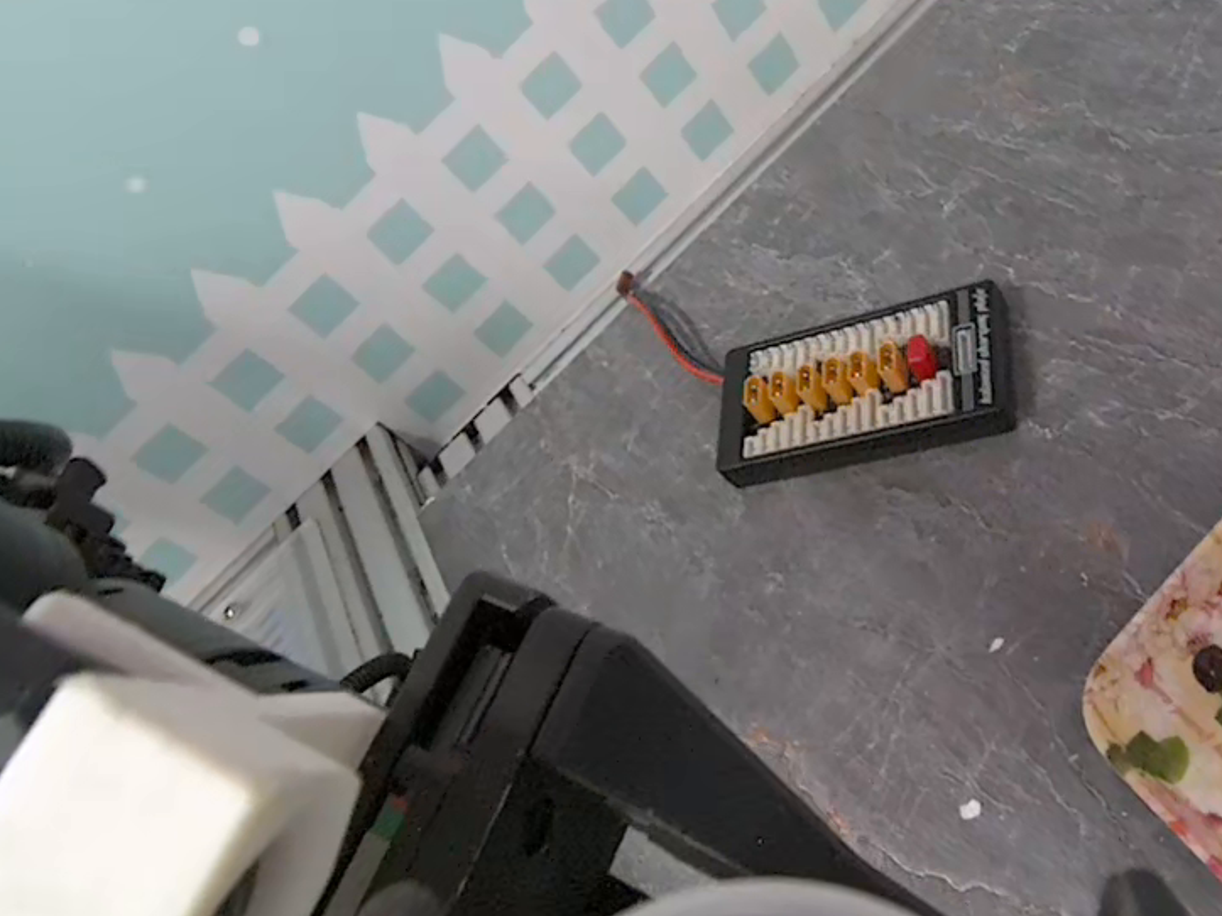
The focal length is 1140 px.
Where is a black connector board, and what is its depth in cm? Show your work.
Position in the image: (901, 379)
Endpoints: (720, 415), (1011, 352)
Span in pixels = √((1011 - 720)² + (415 - 352)²) = 298 px
Real span ≈ 14.4 cm
Depth = focal length × real span / span in pixels = 1140 × 14.4 / 298 = 55.1 cm
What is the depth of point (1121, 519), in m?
0.455
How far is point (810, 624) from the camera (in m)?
0.499
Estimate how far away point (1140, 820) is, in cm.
39.5
